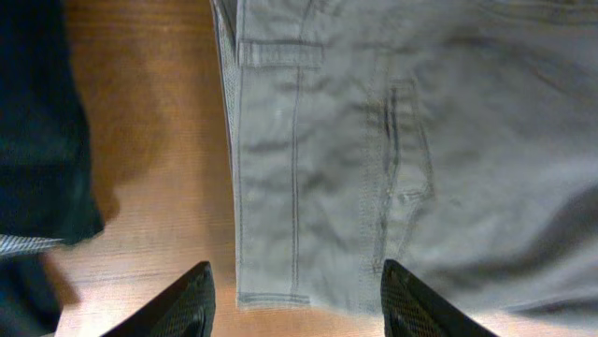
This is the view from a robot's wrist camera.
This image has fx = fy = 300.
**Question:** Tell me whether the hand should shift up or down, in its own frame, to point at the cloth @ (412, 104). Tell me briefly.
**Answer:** Shift up.

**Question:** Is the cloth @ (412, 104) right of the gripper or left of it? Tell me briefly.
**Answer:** The cloth @ (412, 104) lies to the gripper's right.

